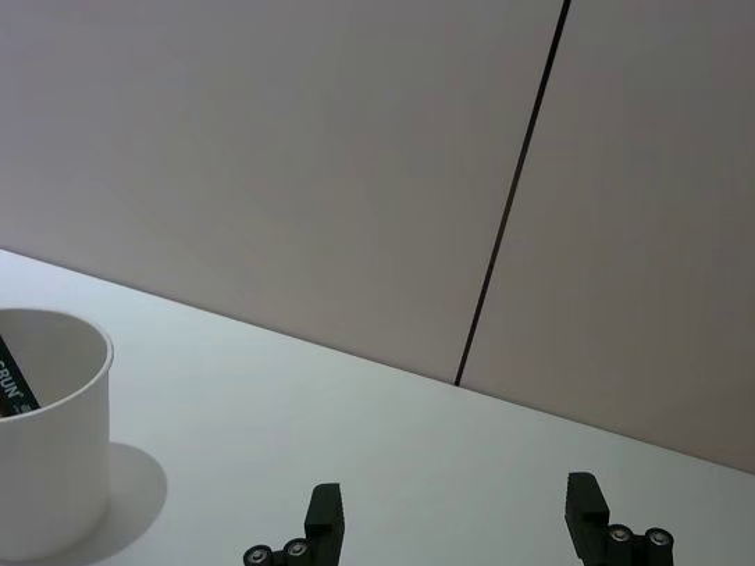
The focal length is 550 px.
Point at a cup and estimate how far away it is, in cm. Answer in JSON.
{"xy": [49, 444], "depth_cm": 24.6}
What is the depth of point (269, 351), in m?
0.478
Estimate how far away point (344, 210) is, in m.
0.428
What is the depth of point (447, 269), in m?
0.437
